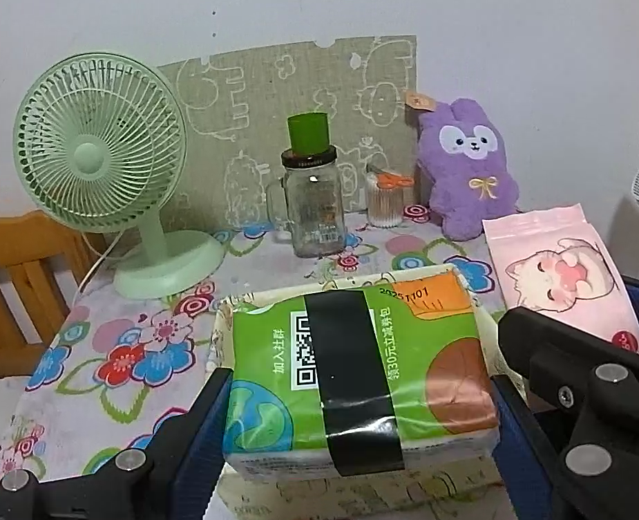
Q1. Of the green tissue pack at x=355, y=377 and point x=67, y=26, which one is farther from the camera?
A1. That would be point x=67, y=26.

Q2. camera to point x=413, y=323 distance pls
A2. The camera is 12 centimetres from point x=413, y=323.

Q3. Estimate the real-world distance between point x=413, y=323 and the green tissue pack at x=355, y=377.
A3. It comes to 2 centimetres.

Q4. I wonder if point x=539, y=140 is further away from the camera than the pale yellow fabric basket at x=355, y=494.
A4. yes

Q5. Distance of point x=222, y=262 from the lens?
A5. I'd say 61 centimetres.

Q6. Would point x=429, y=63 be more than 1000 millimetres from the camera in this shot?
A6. no

